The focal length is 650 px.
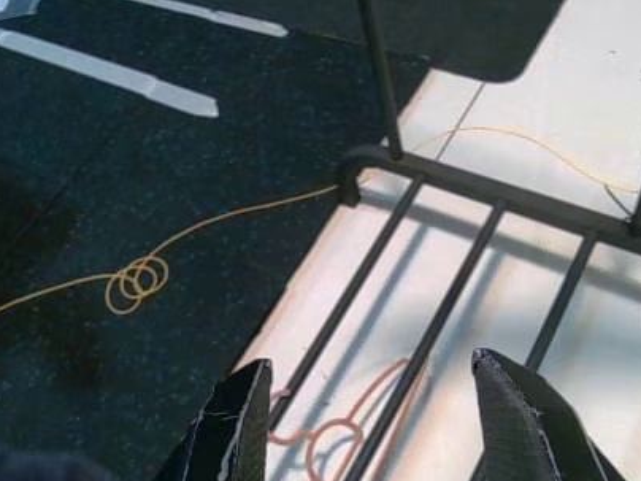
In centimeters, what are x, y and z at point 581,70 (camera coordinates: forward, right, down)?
(95.1, 38.2, -24.7)

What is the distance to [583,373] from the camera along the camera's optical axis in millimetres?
701

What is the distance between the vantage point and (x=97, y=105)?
1.109 meters

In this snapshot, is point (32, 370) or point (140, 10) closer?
point (32, 370)

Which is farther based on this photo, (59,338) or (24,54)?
(24,54)

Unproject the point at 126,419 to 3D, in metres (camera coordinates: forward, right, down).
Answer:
(0.783, -0.238, 0.221)

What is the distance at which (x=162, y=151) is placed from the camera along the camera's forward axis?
102.0cm

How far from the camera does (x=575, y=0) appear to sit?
1032 millimetres

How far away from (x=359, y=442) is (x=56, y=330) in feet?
1.470

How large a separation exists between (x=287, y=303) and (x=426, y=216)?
220 mm

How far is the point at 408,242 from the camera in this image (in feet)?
2.811

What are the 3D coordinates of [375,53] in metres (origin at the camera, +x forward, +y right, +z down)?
(0.659, 0.056, -0.188)

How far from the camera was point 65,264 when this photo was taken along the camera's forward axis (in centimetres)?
93.7

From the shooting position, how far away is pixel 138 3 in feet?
4.065

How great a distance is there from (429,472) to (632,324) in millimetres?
285

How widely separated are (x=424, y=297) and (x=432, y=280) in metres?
0.027

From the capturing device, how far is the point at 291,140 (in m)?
0.980

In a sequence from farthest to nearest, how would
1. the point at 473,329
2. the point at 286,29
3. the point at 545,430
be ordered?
the point at 286,29 → the point at 473,329 → the point at 545,430

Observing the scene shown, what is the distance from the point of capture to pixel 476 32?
1.026m

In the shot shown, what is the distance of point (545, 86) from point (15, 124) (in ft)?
2.858

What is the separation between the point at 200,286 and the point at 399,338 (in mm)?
278

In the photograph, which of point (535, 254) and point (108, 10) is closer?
point (535, 254)

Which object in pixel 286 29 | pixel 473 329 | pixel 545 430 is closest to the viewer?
pixel 545 430
